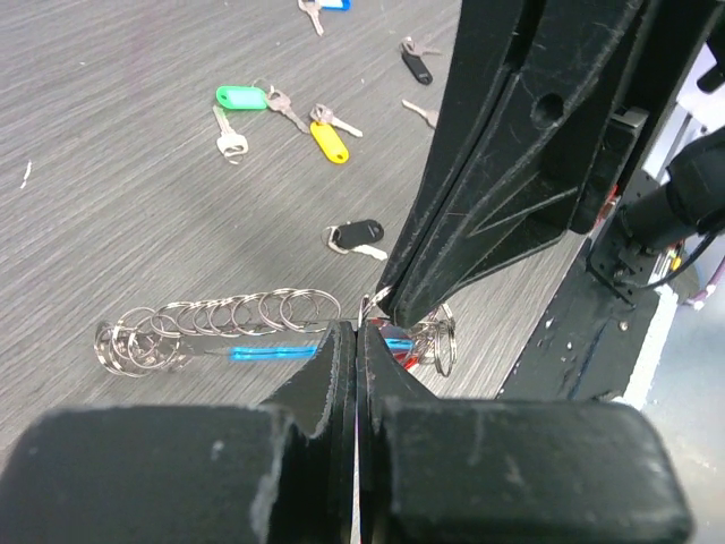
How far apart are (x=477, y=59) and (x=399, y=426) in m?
0.128

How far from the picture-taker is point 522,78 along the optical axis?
0.404 ft

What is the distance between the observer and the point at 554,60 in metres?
0.117

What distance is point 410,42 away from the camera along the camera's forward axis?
50.3cm

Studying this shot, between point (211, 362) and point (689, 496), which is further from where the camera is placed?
point (689, 496)

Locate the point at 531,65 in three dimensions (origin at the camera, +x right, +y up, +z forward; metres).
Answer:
(0.046, 0.057, 0.120)

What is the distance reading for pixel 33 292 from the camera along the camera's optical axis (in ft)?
0.928

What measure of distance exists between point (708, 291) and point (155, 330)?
1.896 feet

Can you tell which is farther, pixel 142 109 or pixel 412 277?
pixel 142 109

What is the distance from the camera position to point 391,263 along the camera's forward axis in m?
0.151

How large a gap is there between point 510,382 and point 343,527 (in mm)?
334

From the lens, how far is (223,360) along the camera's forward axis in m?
0.307

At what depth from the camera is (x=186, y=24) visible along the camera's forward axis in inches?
16.04

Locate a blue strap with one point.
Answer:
[271,353]

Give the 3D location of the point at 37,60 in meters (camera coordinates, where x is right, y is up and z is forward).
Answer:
(-0.255, 0.167, 0.344)

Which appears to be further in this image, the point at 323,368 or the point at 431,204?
the point at 431,204

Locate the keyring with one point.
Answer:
(215, 324)

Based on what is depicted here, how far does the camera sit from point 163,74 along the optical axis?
37.9 centimetres

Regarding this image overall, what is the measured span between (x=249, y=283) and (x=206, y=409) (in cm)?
30.9
